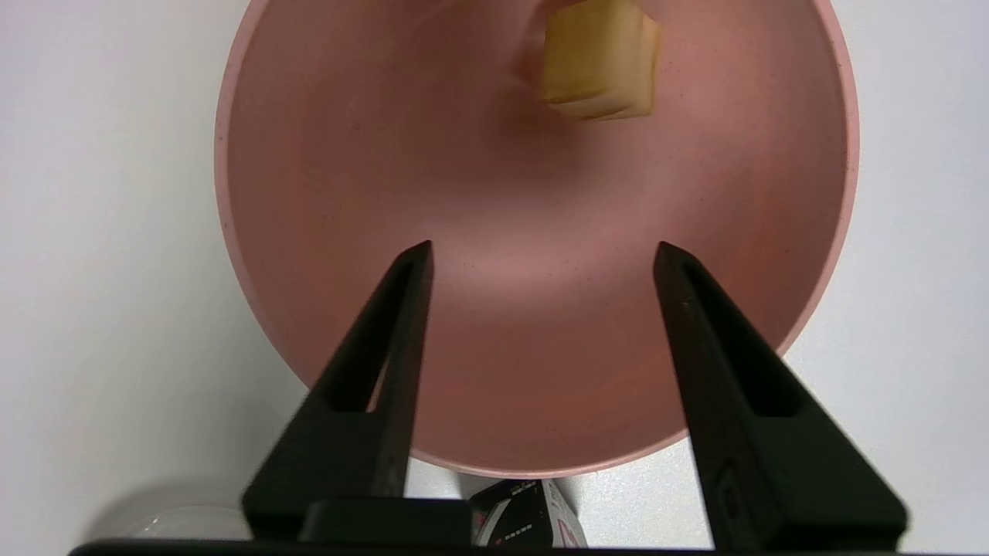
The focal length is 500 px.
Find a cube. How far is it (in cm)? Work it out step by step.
Position in the image: (599, 59)
Edges: (542, 60), (657, 60)
Size in the image = 657 - 542 = 115 px
Real size ≈ 3.2 cm
Depth = focal length * real size / size in the image = 500 * 3.2 / 115 = 13.9 cm
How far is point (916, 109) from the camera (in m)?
0.195
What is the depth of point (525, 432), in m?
0.148
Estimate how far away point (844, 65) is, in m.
0.118
